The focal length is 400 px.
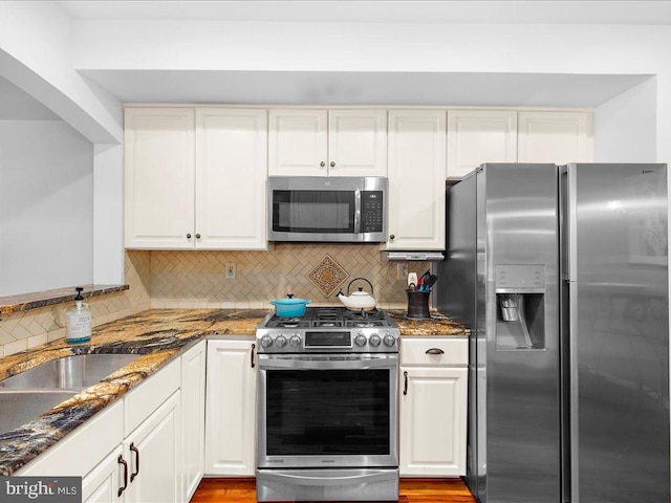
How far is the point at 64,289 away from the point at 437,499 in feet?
8.14

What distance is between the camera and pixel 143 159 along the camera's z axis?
101 inches

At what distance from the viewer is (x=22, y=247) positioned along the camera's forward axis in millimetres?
2984

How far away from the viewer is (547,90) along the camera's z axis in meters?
2.36

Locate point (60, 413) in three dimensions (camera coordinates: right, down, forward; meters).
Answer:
(-0.76, 0.45, 1.10)

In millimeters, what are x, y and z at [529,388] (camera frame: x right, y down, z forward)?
(964, 678, 1965)

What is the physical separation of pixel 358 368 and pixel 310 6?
1.89 m

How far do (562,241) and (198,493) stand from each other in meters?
2.36

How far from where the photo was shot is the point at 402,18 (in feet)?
6.99

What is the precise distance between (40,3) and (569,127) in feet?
10.0

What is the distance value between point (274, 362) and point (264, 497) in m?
0.72

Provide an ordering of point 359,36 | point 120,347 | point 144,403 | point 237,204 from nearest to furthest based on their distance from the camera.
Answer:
point 144,403 → point 120,347 → point 359,36 → point 237,204

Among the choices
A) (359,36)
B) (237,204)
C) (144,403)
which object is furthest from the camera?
(237,204)

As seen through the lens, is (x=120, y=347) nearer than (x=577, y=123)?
Yes

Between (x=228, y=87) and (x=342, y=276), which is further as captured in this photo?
(x=342, y=276)

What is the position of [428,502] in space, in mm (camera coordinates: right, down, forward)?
(506, 1369, 2160)

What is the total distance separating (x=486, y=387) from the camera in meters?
1.99

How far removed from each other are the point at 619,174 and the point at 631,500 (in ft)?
5.22

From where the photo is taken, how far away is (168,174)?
102 inches

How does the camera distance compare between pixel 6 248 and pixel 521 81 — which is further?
pixel 6 248

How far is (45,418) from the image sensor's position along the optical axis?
107 centimetres

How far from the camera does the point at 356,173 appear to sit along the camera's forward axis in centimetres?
258

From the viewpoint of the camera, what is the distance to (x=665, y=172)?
192cm
